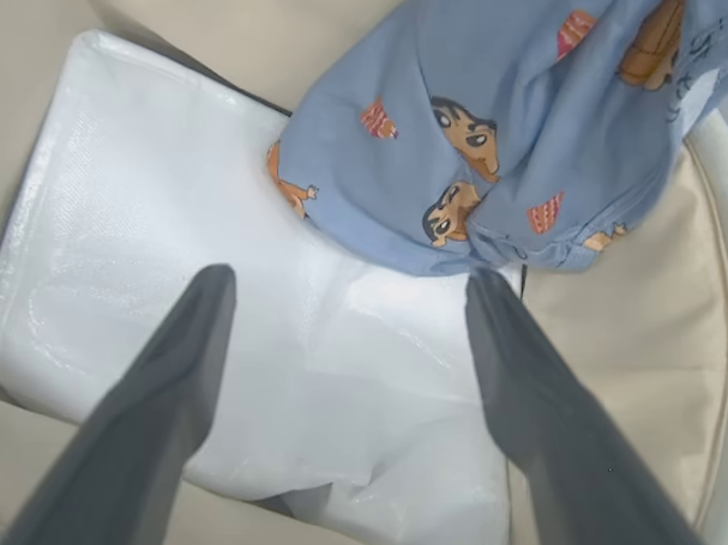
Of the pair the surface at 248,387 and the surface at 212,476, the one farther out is the surface at 248,387.
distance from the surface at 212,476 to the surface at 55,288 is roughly 11.0 cm
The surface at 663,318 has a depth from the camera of 24.1 cm.
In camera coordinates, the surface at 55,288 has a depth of 27.0 cm.
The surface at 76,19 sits 24.9 cm from the camera.
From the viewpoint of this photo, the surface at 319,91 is 27.9 cm away.
